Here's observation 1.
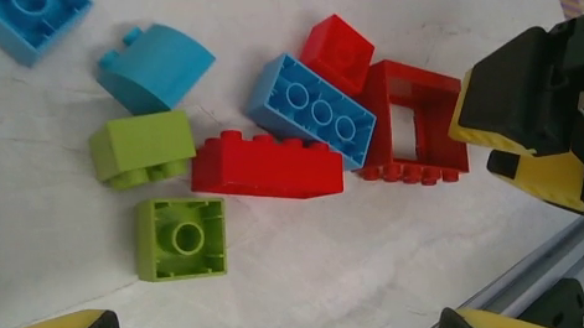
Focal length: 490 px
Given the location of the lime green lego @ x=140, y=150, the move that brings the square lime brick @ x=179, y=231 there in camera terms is 0.4 inches to the left, 1.3 inches up and 1.0 inches back.
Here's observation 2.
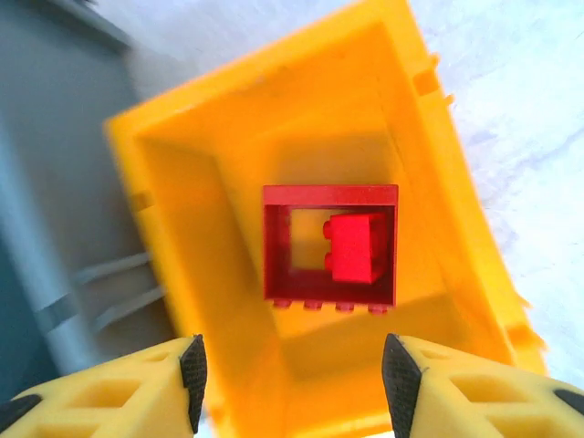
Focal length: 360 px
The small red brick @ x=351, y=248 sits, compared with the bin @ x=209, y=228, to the right in the photo.
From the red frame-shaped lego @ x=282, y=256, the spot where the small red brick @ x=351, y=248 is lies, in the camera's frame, 1.3 inches to the right, 0.2 inches up and 1.2 inches back.
